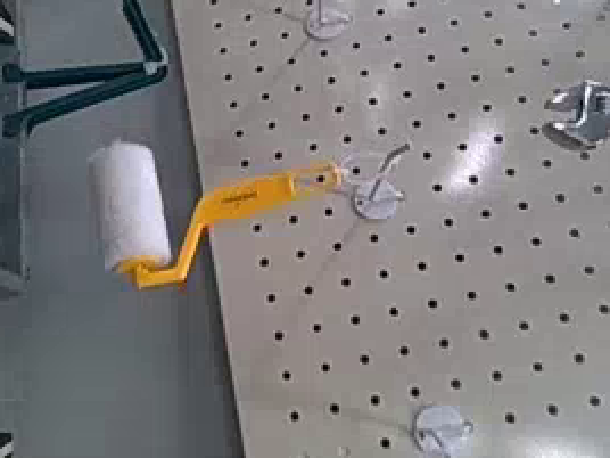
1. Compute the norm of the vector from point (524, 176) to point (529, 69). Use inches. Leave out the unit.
3.8
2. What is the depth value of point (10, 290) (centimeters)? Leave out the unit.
28.8
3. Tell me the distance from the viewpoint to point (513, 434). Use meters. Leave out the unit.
0.343
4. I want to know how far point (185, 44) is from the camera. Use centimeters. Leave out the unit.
45.1
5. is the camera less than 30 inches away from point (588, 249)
yes
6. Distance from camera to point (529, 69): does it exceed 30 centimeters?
yes
